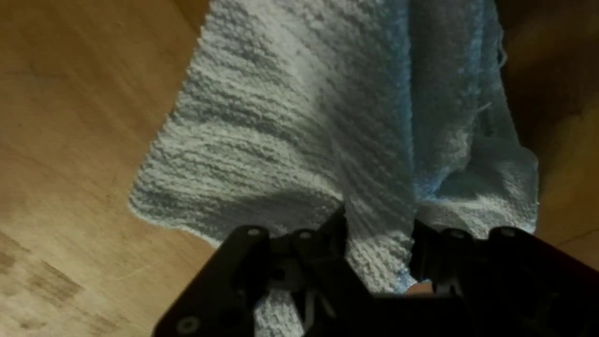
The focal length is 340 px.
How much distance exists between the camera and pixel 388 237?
0.136 meters

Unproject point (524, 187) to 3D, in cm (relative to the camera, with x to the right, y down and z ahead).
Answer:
(9.8, 0.8, 15.1)

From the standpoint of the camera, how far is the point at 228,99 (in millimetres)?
138

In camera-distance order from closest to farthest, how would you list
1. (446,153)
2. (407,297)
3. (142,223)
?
(407,297) < (446,153) < (142,223)

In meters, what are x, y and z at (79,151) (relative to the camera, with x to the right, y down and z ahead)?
(-0.103, -0.009, 0.160)

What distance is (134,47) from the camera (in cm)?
13.5

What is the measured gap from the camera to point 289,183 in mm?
153

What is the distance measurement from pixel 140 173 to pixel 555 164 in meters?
0.197

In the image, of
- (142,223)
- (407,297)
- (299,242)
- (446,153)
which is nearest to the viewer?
(407,297)

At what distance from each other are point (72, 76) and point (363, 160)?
123 mm

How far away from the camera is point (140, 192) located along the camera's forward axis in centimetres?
15.9

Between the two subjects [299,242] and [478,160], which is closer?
[299,242]

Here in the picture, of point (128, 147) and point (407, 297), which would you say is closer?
point (407, 297)

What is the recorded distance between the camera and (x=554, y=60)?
0.461ft

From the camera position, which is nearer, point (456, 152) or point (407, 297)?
point (407, 297)

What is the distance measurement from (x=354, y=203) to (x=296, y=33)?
68 mm

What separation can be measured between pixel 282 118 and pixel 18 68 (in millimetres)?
109

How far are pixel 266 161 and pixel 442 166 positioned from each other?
0.075 metres

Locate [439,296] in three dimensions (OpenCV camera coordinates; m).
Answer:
(0.039, 0.036, 0.097)

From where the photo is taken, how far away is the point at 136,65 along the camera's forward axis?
13.9 cm

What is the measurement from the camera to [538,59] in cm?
14.0

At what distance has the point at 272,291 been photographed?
4.74 inches

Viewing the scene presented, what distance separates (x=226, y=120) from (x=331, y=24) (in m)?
0.056
